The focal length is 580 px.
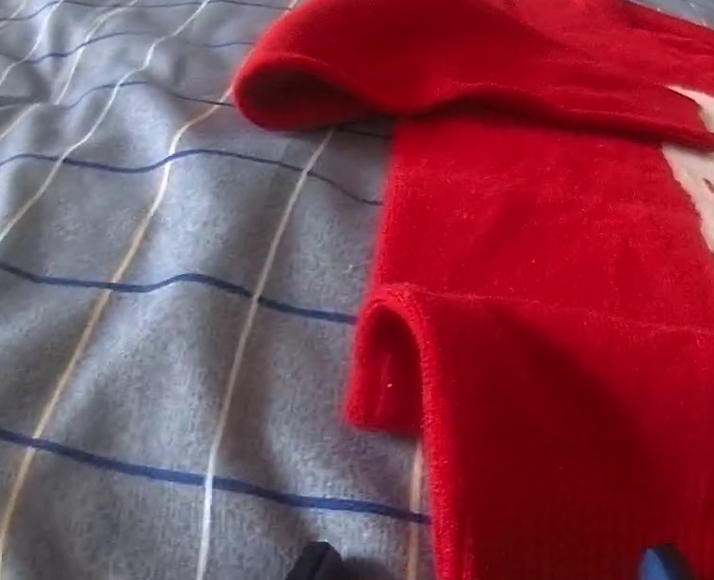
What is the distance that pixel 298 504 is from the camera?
125 mm

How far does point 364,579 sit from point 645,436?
0.230 feet

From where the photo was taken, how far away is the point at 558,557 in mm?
99

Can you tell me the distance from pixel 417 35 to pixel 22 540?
23.1 centimetres

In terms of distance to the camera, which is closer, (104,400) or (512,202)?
(104,400)

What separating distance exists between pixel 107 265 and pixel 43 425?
2.09 inches

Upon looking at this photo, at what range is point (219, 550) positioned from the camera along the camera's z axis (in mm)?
118

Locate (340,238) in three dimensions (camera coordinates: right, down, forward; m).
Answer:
(-0.005, -0.015, 0.174)

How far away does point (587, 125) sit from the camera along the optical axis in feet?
0.75

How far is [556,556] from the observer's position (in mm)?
99

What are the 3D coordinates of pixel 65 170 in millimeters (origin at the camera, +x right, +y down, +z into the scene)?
(-111, -48, 195)

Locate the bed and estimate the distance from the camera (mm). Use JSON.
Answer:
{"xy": [29, 363], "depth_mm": 140}

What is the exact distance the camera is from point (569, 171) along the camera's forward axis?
203mm

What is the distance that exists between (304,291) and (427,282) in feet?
0.11

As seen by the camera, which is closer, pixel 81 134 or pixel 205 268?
pixel 205 268

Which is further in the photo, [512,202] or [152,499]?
[512,202]

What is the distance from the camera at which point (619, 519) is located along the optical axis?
0.350 feet

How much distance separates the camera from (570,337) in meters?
0.12
